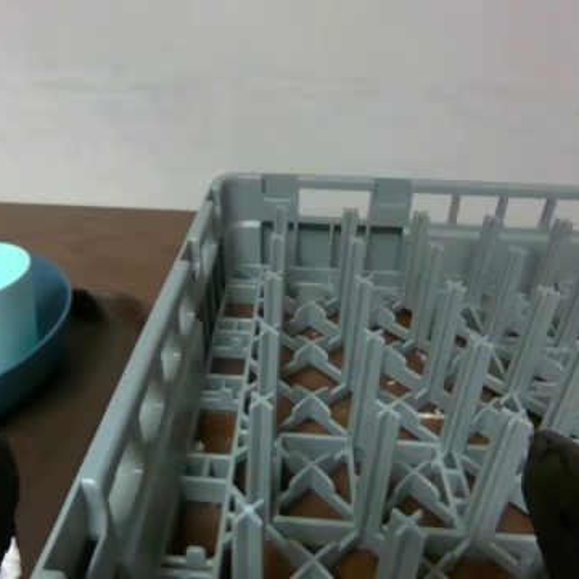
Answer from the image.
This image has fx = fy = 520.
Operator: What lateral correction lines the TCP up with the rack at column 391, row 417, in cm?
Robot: right by 5.6 centimetres
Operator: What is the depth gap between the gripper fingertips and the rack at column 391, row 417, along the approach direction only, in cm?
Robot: 10.8 centimetres
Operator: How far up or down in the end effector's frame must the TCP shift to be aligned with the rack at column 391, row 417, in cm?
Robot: down by 7.1 centimetres
